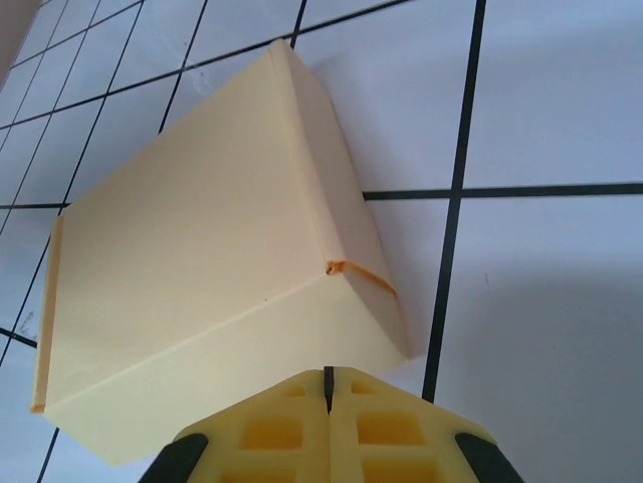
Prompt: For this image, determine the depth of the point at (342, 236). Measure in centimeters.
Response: Roughly 11.8 cm

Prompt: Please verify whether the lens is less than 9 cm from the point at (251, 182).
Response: Nope

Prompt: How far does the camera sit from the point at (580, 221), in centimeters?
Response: Roughly 11.7 cm

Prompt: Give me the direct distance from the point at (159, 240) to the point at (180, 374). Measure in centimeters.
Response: Roughly 5.2 cm

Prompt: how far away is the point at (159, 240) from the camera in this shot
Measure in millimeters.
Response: Roughly 155 mm

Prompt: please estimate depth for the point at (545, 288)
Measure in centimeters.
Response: Roughly 11.7 cm

